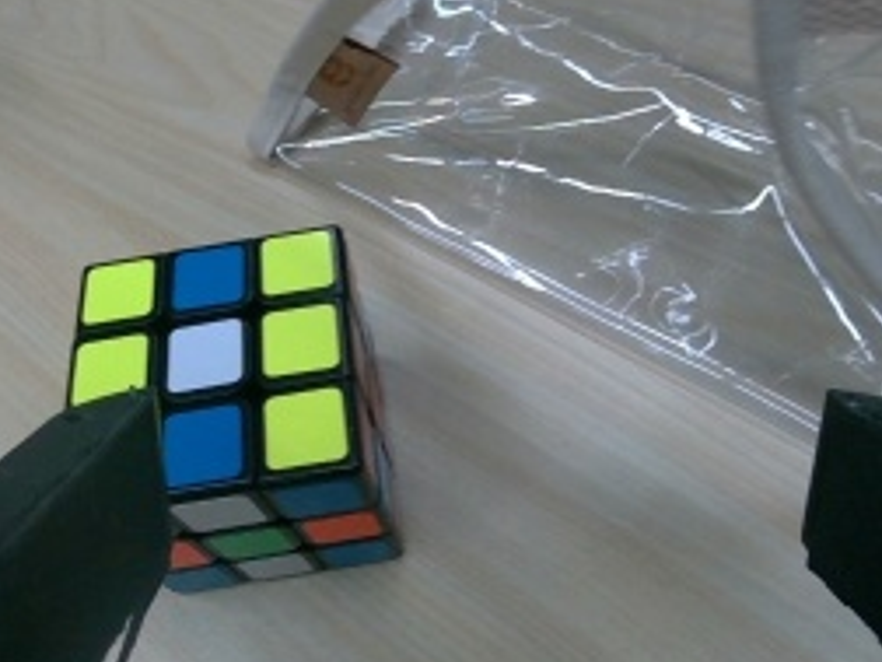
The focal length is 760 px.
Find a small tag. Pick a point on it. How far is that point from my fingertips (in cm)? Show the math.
Where the fingertips would meet: pixel (479, 415), depth ~ 11.2 cm
Small tag: pixel (351, 75), depth ~ 22.2 cm
Ahead = object depth - fingertip depth = 22.2 - 11.2 = 11.0 cm
Right of the fingertips ~ -2.8 cm
Down from the fingertips ~ -9.3 cm
Straight-line distance = sqrt(ahead**2 + right**2 + down**2) = sqrt(11.0**2 + (-2.8)**2 + (-9.3)**2) = 14.7 cm
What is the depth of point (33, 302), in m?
0.23
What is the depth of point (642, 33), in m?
0.26
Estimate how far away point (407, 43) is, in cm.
26.9
